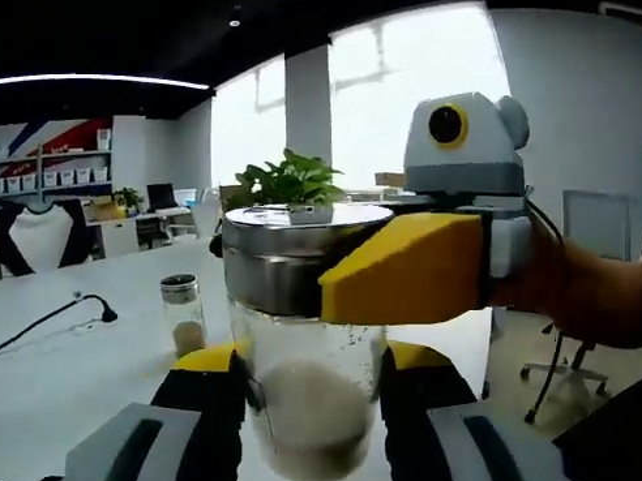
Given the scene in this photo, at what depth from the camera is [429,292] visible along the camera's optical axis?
0.057 meters

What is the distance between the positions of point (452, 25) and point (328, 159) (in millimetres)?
1853

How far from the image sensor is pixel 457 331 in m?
0.409

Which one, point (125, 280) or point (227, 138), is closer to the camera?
point (125, 280)

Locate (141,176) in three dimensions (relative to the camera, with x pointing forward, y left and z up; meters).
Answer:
(4.155, 3.289, 1.130)

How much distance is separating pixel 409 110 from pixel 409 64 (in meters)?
0.455

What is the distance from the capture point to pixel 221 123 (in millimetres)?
3745

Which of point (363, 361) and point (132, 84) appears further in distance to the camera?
point (132, 84)

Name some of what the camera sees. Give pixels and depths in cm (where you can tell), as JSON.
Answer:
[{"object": "black cable", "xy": [18, 334]}, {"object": "bottle", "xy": [308, 396], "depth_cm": 7.5}, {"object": "steel lid", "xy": [286, 256], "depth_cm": 6.5}]

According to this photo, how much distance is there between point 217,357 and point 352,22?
3.057m

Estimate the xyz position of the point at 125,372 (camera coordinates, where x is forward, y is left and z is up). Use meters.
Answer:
(0.284, 0.274, -0.193)

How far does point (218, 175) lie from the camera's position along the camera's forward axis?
3947 millimetres

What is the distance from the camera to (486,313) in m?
0.455

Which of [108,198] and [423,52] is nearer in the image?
[423,52]

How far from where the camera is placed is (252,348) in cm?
7.7

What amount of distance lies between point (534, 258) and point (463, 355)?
25.5 cm

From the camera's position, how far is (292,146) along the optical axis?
2.912 m

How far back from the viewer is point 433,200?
15.1 cm
